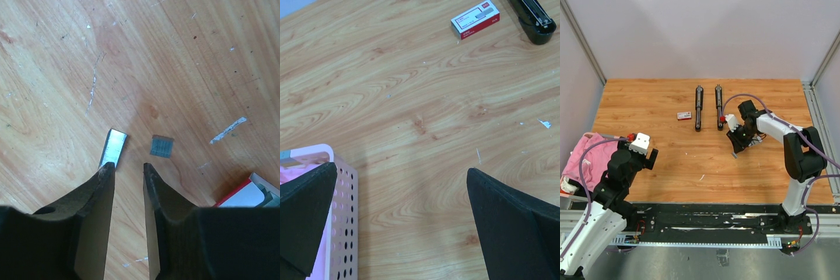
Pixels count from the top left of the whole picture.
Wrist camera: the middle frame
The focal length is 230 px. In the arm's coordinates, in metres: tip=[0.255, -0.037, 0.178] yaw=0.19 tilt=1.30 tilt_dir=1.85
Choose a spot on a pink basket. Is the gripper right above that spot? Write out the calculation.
Pink basket: pixel (344, 221)
Going straight down, the gripper lands at: (441, 206)
Offset right in the picture ≈ -0.111 m
Offset up in the picture ≈ -0.022 m
Picture right, in the arm's axes = (cos(yaw), sin(yaw)) = (cos(0.19), sin(0.19)) = (0.982, 0.189)
Picture up, in the arm's axes = (-sin(yaw), cos(yaw)) = (-0.189, 0.982)
Move = offset right × picture right + offset up × picture up = -0.111 × (0.982, 0.189) + (-0.022) × (-0.189, 0.982) = (-0.105, -0.043) m
Target = tip + move = (0.255, -0.037) + (-0.105, -0.043) = (0.150, -0.080) m
Length of the move = √((-0.105)² + (-0.043)²) = 0.113 m
Lined up (within 0.02 m)? 0.113 ≥ 0.02, so no
